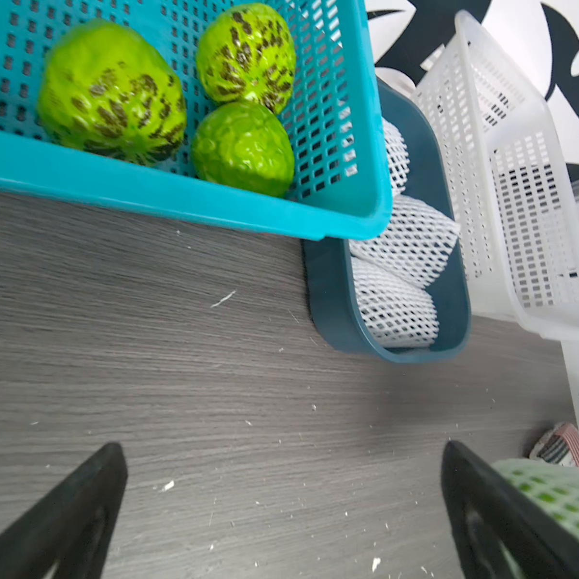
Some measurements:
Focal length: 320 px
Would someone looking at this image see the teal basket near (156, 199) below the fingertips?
no
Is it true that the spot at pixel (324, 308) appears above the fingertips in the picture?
yes
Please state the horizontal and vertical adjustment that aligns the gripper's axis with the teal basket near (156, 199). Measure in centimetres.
left: 4.6 centimeters / up: 5.8 centimeters
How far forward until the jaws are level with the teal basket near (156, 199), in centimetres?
~6.0 centimeters
